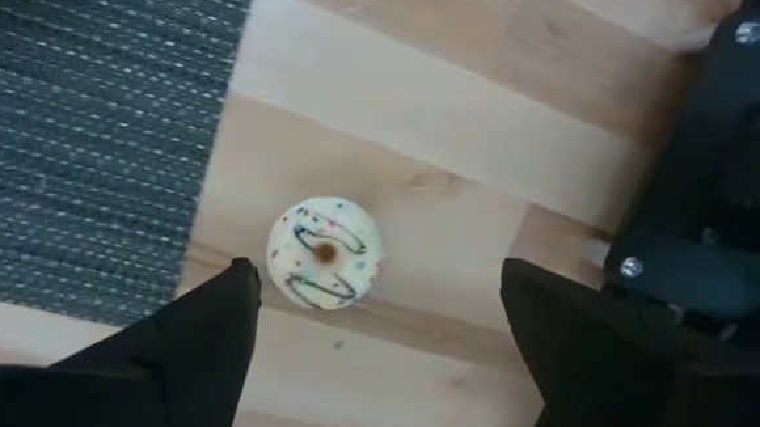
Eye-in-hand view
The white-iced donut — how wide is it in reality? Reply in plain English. The estimated width of the white-iced donut is 4.9 cm.
